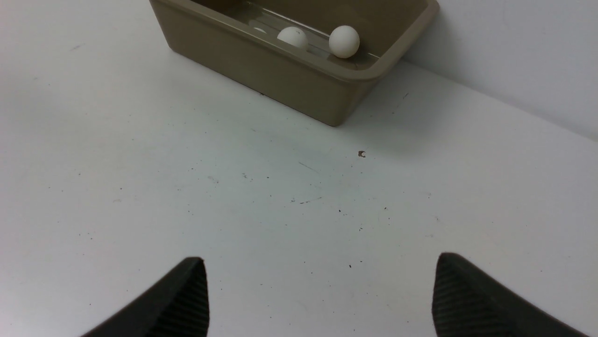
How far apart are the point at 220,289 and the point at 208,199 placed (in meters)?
0.09

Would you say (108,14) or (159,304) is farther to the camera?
(108,14)

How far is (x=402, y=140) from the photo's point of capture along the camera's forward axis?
0.47 meters

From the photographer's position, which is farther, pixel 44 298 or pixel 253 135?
pixel 253 135

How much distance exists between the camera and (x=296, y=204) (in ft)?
1.27

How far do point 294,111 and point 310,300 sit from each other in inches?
8.96

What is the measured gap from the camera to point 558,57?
494 millimetres

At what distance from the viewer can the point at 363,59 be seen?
0.57 m

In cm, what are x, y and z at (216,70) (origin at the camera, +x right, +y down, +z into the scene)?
(-10.8, -12.5, 50.1)

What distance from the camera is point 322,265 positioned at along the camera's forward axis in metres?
0.35

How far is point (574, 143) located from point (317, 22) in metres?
0.36

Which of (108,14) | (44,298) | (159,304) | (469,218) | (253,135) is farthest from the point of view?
(108,14)

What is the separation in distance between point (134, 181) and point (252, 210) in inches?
4.25

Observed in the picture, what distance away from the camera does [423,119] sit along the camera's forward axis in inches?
19.76

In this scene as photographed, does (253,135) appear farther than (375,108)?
No

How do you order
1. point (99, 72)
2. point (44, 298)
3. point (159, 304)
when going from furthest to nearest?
point (99, 72) > point (44, 298) > point (159, 304)

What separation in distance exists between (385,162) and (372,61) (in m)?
0.19

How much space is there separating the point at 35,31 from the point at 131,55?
125mm

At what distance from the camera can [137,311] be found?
0.09 metres

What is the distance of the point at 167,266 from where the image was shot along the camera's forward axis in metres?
0.33

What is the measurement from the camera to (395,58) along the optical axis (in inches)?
16.17

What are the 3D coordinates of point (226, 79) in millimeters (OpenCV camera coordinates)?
(-96, -114, 502)

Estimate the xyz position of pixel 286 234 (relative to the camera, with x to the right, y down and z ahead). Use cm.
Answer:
(-1.8, 5.0, 36.3)
